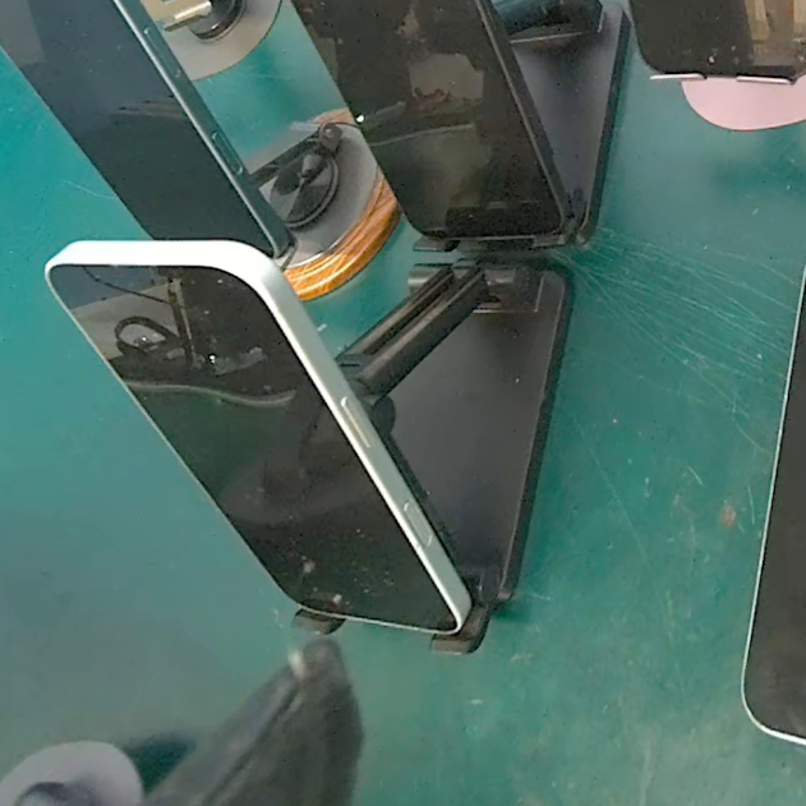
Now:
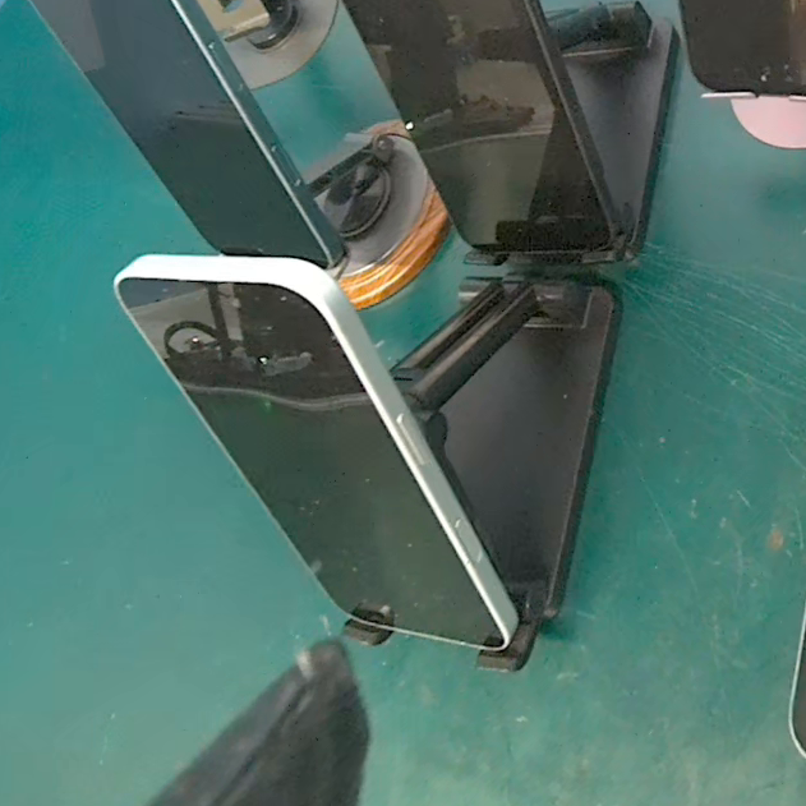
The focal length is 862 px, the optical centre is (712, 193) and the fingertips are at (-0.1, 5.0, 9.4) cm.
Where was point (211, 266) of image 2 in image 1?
[147, 251]
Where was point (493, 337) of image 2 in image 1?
[443, 323]
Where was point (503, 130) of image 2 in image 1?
[457, 122]
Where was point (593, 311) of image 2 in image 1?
[544, 295]
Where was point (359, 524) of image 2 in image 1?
[309, 514]
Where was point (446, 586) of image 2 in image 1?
[398, 573]
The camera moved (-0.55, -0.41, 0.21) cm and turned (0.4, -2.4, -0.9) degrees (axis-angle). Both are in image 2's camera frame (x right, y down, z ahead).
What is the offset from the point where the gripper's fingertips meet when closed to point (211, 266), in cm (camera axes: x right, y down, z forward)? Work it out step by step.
Same point in image 1: (147, 251)
Lens distortion: small, but non-square pixels can throw off triangulation
Depth: about 21.3 cm
Right of the camera = (x - centre x) * depth / focal length = (211 - 712) * 21.3 / 862 = -12.4 cm
Down from the camera = (y - centre y) * depth / focal length = (266 - 193) * 21.3 / 862 = 1.8 cm
From the fingertips = (right, down, depth) - fingertips = (-12.4, 1.8, 21.3) - (-0.1, 5.0, 9.4) = (-12.3, -3.2, 11.9) cm
Would the fingertips close on that exact spot? no
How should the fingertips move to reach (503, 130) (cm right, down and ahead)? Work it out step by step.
Same point in image 1: (457, 122)
Lens distortion: small, but non-square pixels can throw off triangulation
Depth: about 31.4 cm
Right of the camera: about -7.6 cm
Down from the camera: about -2.1 cm
From the fingertips = (right, down, depth) - fingertips = (-7.6, -2.1, 31.4) - (-0.1, 5.0, 9.4) = (-7.5, -7.1, 22.0) cm
Would the fingertips close on that exact spot? no
